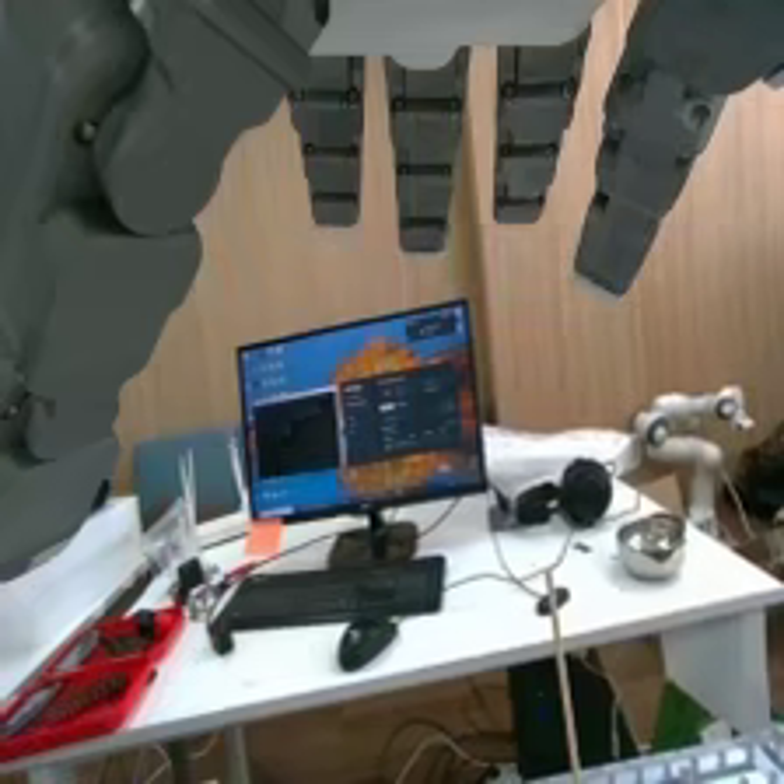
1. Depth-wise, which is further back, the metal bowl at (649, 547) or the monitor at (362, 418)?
The monitor is the farther one.
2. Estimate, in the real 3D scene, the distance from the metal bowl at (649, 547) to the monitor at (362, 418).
Straight line: 60.1 cm.
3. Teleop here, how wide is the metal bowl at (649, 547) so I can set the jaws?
About 10.3 cm across.
